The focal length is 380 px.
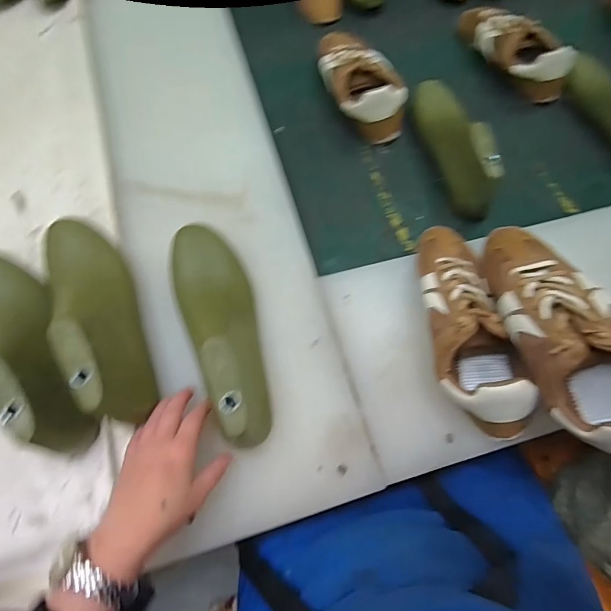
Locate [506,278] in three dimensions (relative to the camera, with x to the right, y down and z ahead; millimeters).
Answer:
(204, -27, 389)

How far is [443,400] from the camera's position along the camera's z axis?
0.42 metres

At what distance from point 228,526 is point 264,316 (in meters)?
0.21

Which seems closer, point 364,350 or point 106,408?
point 106,408

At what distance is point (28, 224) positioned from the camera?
0.51m

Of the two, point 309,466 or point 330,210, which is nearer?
point 309,466

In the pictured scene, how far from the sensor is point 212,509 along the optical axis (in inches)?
14.63

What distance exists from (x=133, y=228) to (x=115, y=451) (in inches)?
10.60

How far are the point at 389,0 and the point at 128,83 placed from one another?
54.6 centimetres

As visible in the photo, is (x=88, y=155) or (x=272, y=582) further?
(x=88, y=155)

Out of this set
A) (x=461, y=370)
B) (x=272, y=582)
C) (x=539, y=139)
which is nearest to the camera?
(x=272, y=582)

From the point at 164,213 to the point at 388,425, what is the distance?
1.264 feet

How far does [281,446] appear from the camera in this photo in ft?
1.29

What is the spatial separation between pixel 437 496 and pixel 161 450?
305 mm

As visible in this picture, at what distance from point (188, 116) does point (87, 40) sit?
244 millimetres

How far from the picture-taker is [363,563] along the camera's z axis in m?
0.34

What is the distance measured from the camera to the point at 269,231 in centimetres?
49.7

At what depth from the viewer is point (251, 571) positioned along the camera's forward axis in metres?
0.41

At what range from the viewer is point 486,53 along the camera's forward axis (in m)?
0.68

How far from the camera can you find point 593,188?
661 millimetres

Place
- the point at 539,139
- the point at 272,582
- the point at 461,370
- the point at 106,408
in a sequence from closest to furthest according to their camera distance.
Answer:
the point at 106,408, the point at 272,582, the point at 461,370, the point at 539,139

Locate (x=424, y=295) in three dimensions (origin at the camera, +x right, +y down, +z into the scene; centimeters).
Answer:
(13.0, -1.0, 41.9)

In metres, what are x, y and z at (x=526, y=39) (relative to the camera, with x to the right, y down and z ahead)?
(0.376, -0.452, 0.653)
